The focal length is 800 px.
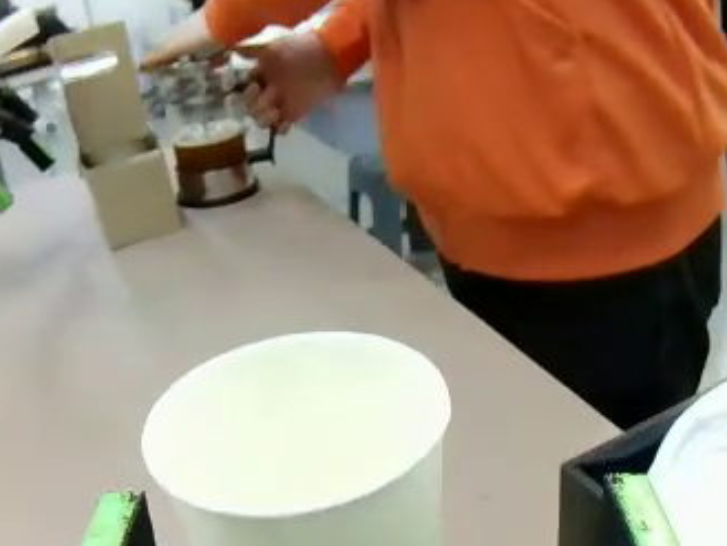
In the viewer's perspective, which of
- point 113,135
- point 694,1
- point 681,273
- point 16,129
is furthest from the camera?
point 113,135

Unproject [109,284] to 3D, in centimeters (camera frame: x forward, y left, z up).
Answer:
(74.0, 24.1, -1.0)

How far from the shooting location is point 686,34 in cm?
54.5

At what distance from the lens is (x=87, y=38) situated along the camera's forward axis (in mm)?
816

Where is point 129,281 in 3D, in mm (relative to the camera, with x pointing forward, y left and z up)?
(732, 219, -8)

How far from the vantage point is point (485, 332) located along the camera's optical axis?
566 mm

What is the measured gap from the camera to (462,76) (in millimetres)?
598

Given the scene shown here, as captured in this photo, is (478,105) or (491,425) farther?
(478,105)

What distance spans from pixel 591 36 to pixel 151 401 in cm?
40.2

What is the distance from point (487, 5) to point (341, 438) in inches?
16.27

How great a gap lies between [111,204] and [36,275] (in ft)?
0.35

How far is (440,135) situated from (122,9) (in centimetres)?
639.4

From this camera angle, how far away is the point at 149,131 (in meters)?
0.89

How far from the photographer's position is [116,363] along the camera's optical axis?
1.962 ft

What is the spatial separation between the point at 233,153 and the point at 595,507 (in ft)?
2.43

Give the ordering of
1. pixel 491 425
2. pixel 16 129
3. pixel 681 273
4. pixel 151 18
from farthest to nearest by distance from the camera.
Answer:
pixel 151 18, pixel 16 129, pixel 681 273, pixel 491 425

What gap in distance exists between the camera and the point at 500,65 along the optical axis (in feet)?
1.89

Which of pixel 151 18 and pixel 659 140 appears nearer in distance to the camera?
pixel 659 140

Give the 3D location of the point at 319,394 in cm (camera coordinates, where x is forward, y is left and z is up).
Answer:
(25.7, 1.4, -3.9)

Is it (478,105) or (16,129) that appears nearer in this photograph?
(478,105)

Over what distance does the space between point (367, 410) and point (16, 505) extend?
1.019ft

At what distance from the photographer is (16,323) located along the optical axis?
689 millimetres

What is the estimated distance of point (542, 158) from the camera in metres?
0.58
